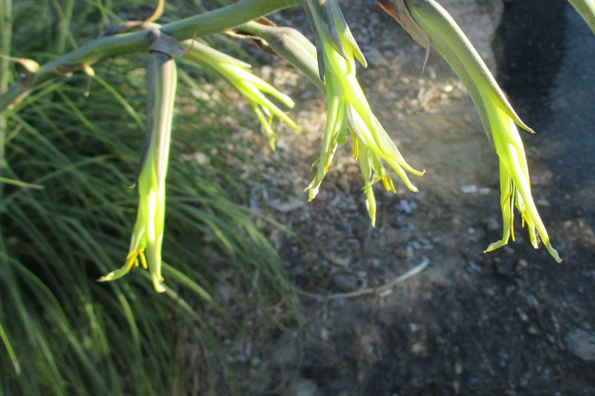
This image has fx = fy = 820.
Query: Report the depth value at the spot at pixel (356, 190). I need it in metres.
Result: 1.56
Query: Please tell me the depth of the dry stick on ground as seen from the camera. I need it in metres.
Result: 1.37
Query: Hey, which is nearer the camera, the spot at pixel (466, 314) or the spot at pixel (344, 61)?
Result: spot at pixel (344, 61)
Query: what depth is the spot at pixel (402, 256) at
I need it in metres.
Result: 1.42
